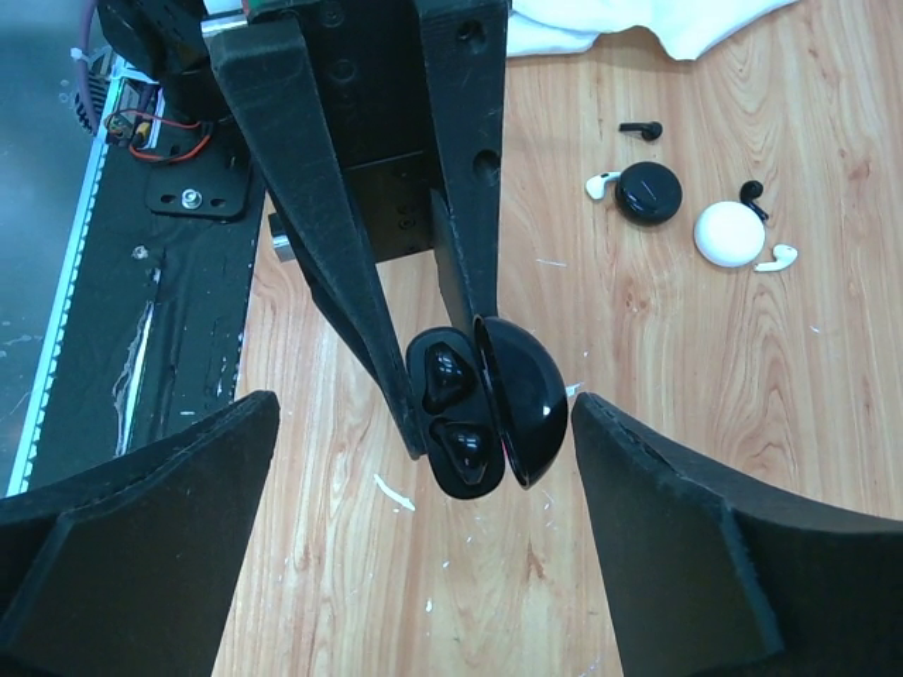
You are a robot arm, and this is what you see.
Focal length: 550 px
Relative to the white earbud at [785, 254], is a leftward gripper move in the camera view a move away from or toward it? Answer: away from
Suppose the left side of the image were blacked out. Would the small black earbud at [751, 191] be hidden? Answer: no
